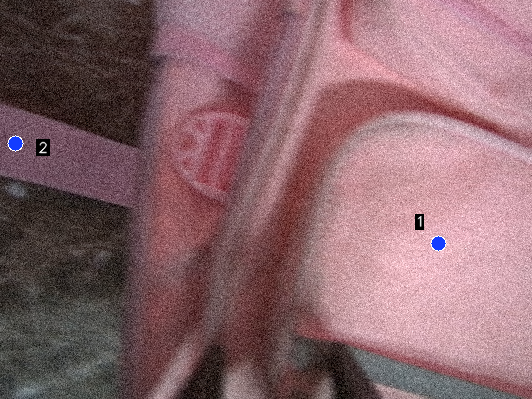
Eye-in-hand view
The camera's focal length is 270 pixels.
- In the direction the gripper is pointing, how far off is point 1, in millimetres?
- That'd be 20 millimetres.
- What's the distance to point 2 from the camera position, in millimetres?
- Approximately 115 millimetres.
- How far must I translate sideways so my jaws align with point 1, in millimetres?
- Just about 62 millimetres to the right.
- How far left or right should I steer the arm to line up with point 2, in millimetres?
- 109 millimetres to the left, approximately.
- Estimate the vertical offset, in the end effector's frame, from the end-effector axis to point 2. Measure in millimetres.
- A correction of 58 millimetres up.
